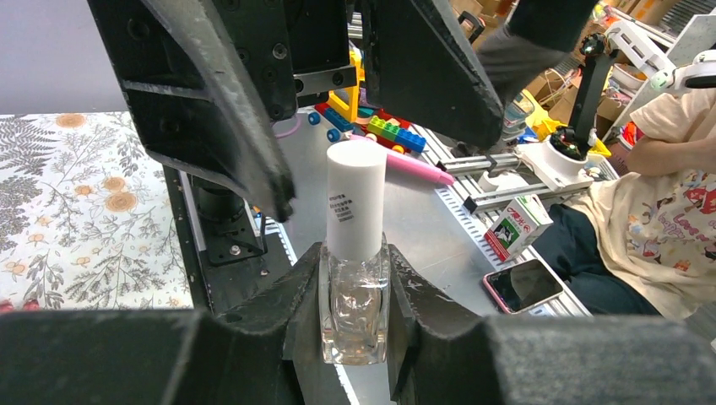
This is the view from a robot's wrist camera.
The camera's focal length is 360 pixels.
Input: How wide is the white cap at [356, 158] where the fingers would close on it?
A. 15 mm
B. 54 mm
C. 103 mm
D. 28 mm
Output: A.
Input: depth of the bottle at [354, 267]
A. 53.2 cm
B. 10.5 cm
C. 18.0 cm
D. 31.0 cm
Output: B.
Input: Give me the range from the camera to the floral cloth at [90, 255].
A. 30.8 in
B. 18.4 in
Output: B.
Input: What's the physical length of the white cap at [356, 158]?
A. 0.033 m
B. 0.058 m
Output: A.
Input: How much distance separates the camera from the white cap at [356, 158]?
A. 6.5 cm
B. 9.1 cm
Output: B.
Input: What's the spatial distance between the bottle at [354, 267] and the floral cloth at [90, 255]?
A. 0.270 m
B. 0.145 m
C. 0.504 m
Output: C.
